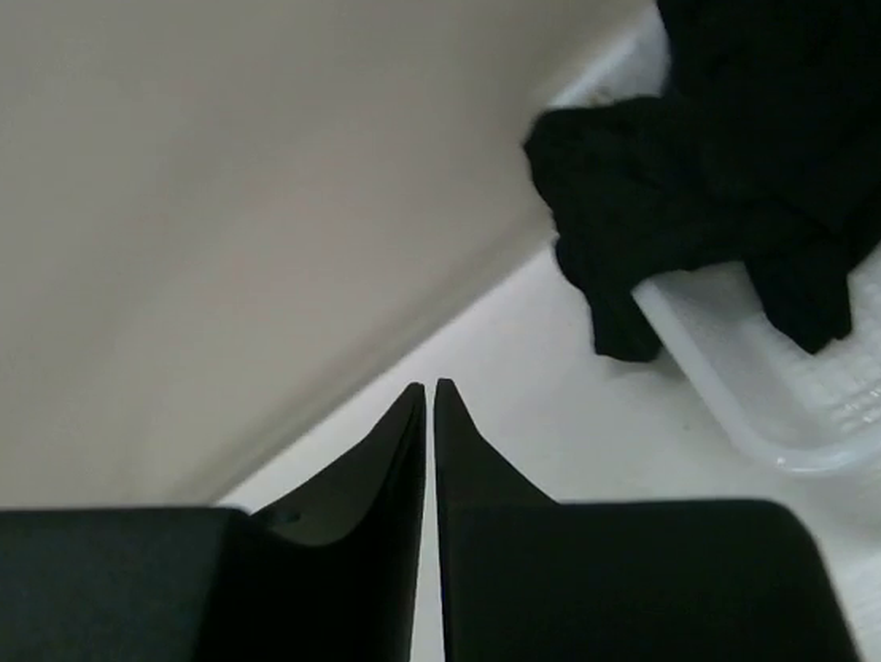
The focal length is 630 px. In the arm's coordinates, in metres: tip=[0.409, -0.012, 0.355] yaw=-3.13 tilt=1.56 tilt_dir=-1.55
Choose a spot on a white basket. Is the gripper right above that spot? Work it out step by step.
White basket: at (830, 404)
Going straight down, the gripper lands at: (816, 633)
Gap right in the image: about 0.054 m
Gap up in the image: about 0.114 m
Image right, in the arm's axes = (cos(yaw), sin(yaw)) = (cos(-3.13), sin(-3.13)) = (-1.000, -0.012)
Image up, in the arm's axes = (-sin(yaw), cos(yaw)) = (0.012, -1.000)
Move = gap right * image right + gap up * image up = 0.054 * (-1.000, -0.012) + 0.114 * (0.012, -1.000) = (-0.053, -0.115) m
New position = tip + move = (0.409, -0.012) + (-0.053, -0.115) = (0.356, -0.127) m
Length of the move = sqrt((-0.053)^2 + (-0.115)^2) = 0.127 m
Lined up (within 0.02 m)? 0.127 >= 0.02, so no
